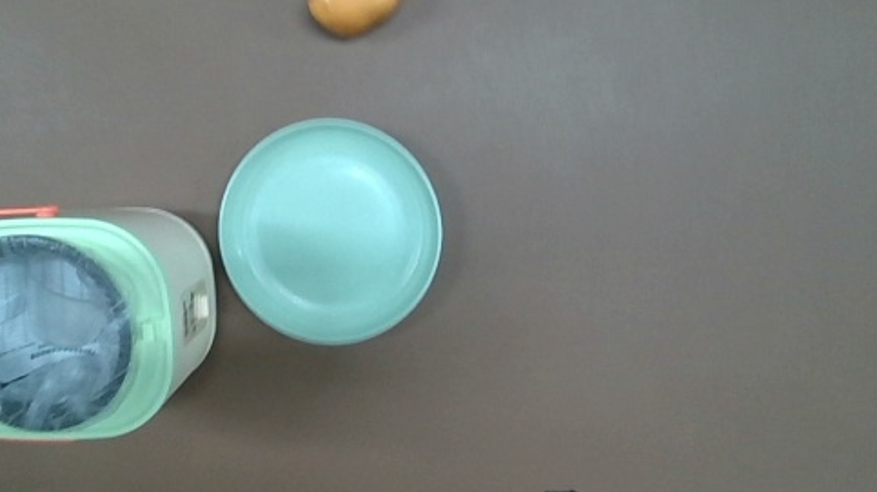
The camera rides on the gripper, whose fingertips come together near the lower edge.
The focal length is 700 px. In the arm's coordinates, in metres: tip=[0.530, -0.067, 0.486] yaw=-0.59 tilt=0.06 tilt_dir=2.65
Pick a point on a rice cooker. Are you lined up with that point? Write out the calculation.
Rice cooker: at (71, 327)
Going straight down, the gripper lands at: (413, 233)
Error right in the picture ≈ -0.241 m
Error up in the picture ≈ -0.047 m
Picture right, in the arm's axes = (cos(yaw), sin(yaw)) = (cos(-0.59), sin(-0.59)) = (0.831, -0.556)
Picture up, in the arm's axes = (-sin(yaw), cos(yaw)) = (0.556, 0.831)
Move = error right · picture right + error up · picture up = -0.241 · (0.831, -0.556) + (-0.047) · (0.556, 0.831) = (-0.226, 0.095) m
Target = tip + move = (0.530, -0.067) + (-0.226, 0.095) = (0.304, 0.028) m
Distance to move = √((-0.226)² + 0.095²) = 0.245 m
Lined up (within 0.02 m)? 0.245 ≥ 0.02, so no
